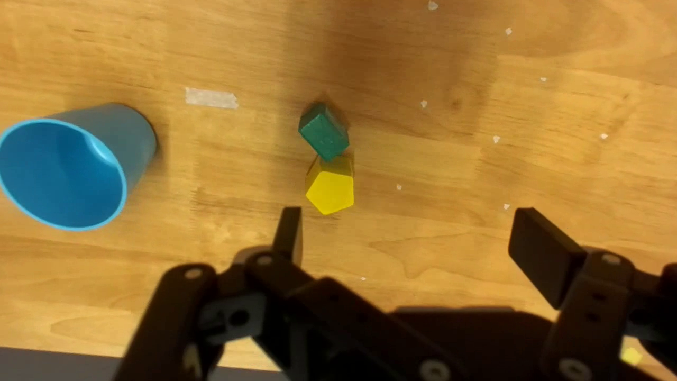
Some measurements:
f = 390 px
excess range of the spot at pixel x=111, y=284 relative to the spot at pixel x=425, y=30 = 9.0 cm
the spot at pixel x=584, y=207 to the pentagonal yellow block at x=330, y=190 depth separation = 6.3 cm
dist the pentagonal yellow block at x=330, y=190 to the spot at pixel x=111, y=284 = 25.1 cm
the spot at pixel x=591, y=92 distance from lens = 31.6 cm
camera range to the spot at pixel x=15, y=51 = 29.1 cm
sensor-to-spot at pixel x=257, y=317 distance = 11.5 cm
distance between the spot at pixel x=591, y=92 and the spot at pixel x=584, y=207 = 10.8 cm
